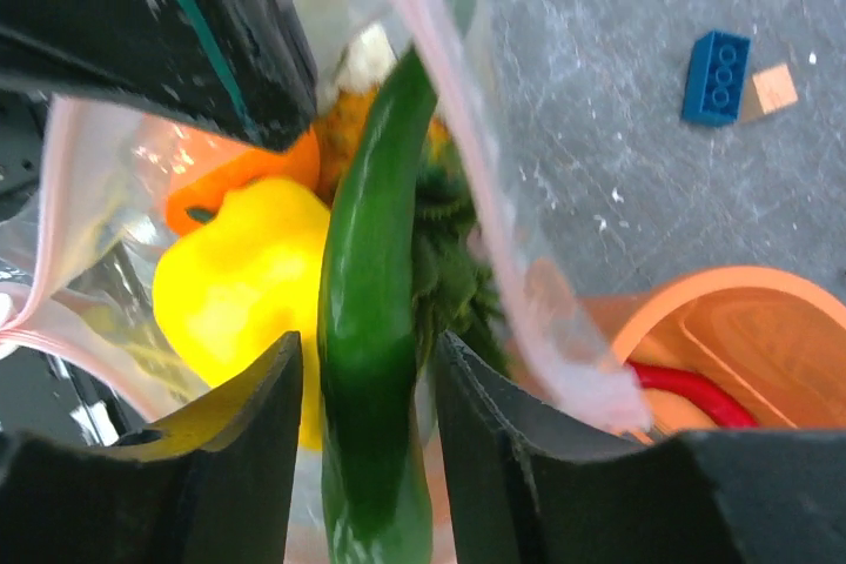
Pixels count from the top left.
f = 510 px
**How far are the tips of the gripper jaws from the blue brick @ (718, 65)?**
Distance from the claw tips to the blue brick @ (718, 65) is estimated at 39.0 cm.

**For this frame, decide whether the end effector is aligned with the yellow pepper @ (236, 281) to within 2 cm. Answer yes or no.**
No.

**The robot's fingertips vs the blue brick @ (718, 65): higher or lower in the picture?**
The robot's fingertips are lower in the picture.

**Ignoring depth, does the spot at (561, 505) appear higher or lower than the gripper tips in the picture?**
The spot at (561, 505) is lower in the picture.

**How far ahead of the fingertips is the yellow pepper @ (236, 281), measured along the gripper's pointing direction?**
Projected onto the approach axis, the distance from the fingertips to the yellow pepper @ (236, 281) comes to 1.6 cm.

